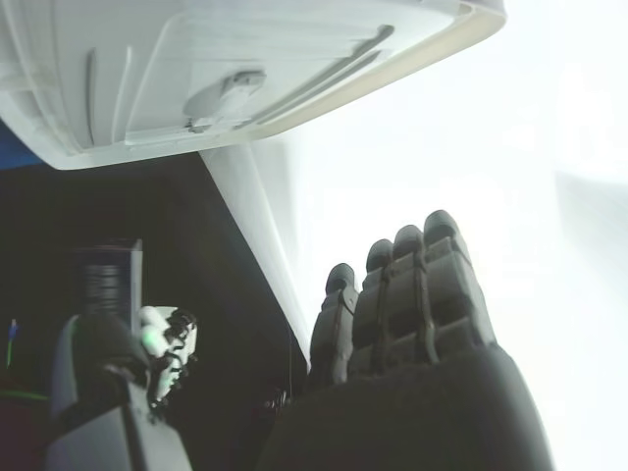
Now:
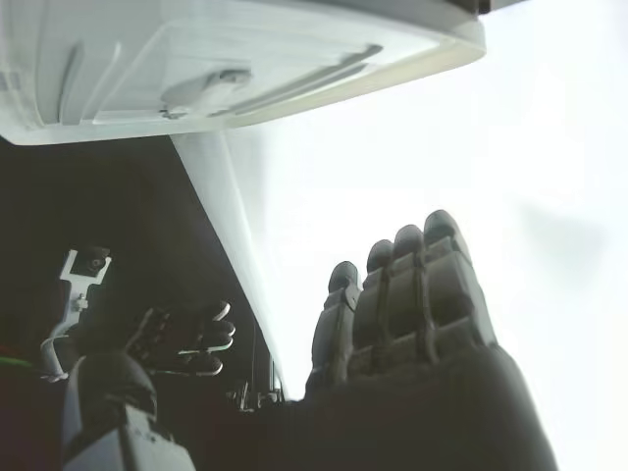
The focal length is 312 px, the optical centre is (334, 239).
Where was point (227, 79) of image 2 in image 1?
[241, 82]
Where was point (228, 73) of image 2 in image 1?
[241, 75]
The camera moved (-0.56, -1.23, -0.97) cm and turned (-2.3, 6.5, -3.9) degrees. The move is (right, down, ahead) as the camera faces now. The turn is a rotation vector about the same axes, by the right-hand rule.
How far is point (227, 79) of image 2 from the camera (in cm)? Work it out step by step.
In image 1: (241, 82)
Lens distortion: small
Corrected for the turn = (241, 82) rotated by (2.3, -6.5, 3.9) degrees = (211, 52)
Shift in y = 52 - 79 = -27 px
Pixels from centre = 52 - 239 = -187 px
Depth = (focal length × move down - pixels from centre × move ahead) / shift = (312 × (-1.23) - (-187) × (-0.97)) / (-27) = (-383.76 - 181.39) / (-27) = -565.15 / (-27) = 20.9 cm
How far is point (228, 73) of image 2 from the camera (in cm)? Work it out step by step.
In image 1: (241, 75)
Lens distortion: small
Corrected for the turn = (241, 75) rotated by (2.3, -6.5, 3.9) degrees = (211, 44)
Shift in y = 44 - 73 = -29 px
Pixels from centre = 44 - 239 = -195 px
Depth = (focal length × move down - pixels from centre × move ahead) / shift = (312 × (-1.23) - (-195) × (-0.97)) / (-29) = (-383.76 - 189.15) / (-29) = -572.91 / (-29) = 19.8 cm
